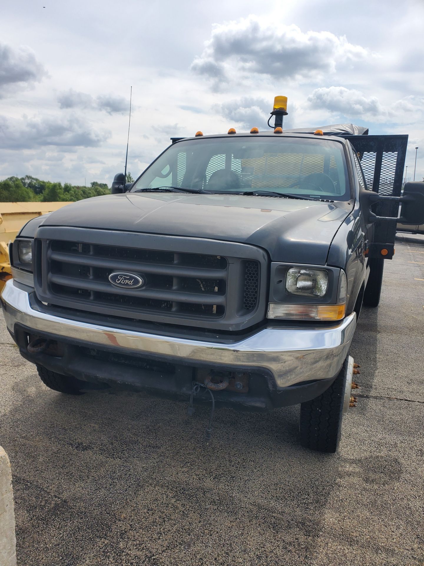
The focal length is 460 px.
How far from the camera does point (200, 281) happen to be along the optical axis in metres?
2.29

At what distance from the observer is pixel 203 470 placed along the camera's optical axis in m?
2.61

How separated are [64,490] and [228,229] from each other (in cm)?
158

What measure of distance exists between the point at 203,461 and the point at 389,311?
496 cm

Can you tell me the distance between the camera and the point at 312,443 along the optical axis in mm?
2771

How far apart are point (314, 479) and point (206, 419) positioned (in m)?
0.88

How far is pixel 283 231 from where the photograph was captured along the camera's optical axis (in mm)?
2289

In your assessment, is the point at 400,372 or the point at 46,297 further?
the point at 400,372

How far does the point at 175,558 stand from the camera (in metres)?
1.96

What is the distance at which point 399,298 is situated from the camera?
25.8 ft

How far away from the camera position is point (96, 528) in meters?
2.12

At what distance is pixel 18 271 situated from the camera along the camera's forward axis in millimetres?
2906

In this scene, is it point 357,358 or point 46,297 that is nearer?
point 46,297

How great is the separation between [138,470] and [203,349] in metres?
0.94

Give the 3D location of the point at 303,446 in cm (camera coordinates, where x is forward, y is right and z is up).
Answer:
(286, 57, -101)

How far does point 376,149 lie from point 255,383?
13.0 ft

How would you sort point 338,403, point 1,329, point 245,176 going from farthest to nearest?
point 1,329 → point 245,176 → point 338,403

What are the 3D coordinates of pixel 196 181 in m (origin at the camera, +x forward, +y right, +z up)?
(3.64, -0.12, 0.80)

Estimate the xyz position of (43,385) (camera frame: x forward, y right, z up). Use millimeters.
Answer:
(3668, -1340, -812)

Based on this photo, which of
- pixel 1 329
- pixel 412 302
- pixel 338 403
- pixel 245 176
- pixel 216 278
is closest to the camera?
pixel 216 278

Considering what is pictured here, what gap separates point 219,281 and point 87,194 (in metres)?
46.6

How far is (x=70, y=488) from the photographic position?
7.91 feet

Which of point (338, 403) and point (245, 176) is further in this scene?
point (245, 176)
